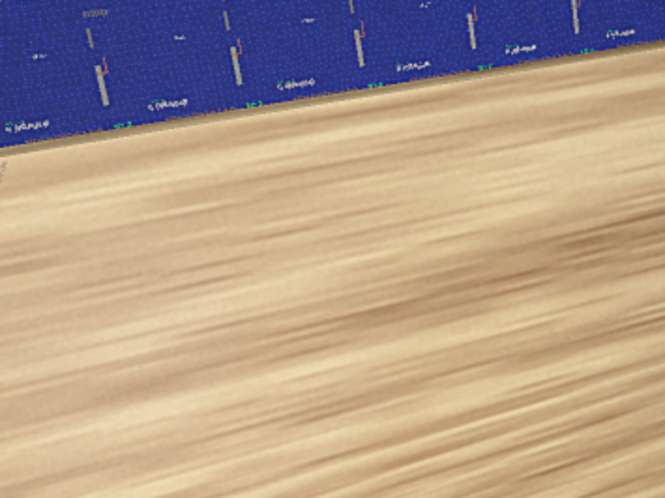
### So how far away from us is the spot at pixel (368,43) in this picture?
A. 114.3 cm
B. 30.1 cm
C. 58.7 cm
A. 114.3 cm

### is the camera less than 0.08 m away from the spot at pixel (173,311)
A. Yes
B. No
B. No

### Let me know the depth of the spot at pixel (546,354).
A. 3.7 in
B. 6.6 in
B. 6.6 in

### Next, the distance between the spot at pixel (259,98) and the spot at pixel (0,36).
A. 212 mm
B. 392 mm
B. 392 mm

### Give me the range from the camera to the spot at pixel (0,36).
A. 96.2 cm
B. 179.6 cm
A. 96.2 cm

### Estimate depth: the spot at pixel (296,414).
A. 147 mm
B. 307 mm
A. 147 mm

